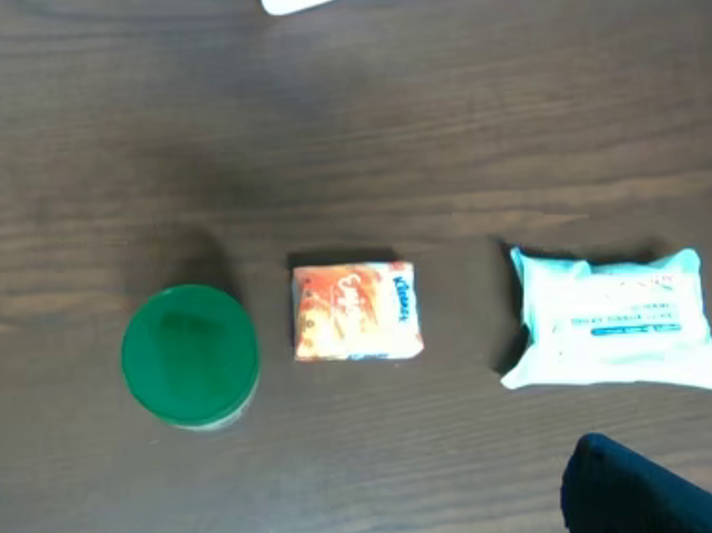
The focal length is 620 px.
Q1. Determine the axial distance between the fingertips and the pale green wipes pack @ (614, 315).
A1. Roughly 0.237 m

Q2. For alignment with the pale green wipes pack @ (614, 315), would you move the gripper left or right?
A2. Right

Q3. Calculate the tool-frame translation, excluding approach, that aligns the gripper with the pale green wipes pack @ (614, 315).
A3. Right: 0.200 m; down: 0.121 m

